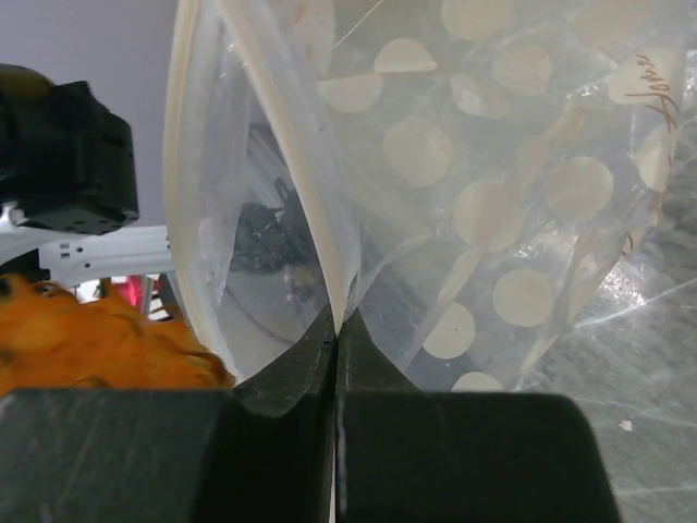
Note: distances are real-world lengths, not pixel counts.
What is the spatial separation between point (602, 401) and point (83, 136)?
0.414 m

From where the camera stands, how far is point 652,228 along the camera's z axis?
0.307m

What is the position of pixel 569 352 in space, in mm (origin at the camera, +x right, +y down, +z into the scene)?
(180, 79, 360)

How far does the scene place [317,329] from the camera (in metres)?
0.114

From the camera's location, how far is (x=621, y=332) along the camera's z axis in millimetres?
328

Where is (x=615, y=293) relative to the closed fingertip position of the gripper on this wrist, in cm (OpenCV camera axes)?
(20.7, 0.8, 18.0)

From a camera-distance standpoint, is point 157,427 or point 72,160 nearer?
point 157,427

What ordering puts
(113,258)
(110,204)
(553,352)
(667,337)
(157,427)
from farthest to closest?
1. (113,258)
2. (553,352)
3. (667,337)
4. (110,204)
5. (157,427)

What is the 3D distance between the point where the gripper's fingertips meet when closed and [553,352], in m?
0.289

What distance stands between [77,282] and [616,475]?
53.1 cm

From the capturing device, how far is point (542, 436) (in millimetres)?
31

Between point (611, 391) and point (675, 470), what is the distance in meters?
0.062

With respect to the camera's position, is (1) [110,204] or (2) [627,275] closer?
(1) [110,204]

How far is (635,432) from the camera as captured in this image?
0.323 meters

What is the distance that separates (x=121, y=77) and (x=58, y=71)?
78 millimetres

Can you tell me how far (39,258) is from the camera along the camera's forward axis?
423mm

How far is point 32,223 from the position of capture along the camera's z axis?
0.847 ft

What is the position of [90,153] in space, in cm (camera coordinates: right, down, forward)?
(-15.7, -6.3, 25.0)

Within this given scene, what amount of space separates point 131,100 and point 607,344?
706 mm

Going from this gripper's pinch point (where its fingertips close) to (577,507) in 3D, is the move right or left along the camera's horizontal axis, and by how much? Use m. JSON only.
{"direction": "right", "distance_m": 0.020}

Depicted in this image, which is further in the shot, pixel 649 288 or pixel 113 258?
pixel 113 258

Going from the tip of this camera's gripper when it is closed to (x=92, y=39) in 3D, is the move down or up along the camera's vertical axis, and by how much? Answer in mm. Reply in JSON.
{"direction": "up", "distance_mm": 321}

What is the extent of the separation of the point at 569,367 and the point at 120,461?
0.392 metres

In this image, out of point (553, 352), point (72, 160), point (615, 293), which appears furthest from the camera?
point (553, 352)

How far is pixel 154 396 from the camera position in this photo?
0.034 metres

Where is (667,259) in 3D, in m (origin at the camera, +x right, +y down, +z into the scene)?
(0.222, 0.000, 0.303)

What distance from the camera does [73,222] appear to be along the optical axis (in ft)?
0.872
